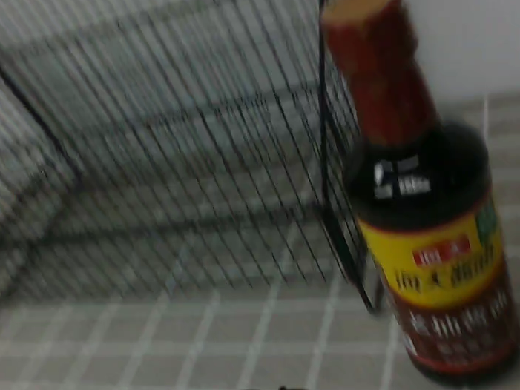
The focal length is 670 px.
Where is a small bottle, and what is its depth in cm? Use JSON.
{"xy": [416, 167], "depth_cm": 27.9}
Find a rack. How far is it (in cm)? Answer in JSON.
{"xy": [129, 127], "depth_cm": 69.8}
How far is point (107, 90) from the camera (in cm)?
66.2
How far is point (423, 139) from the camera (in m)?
0.276
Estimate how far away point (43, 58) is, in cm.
65.3
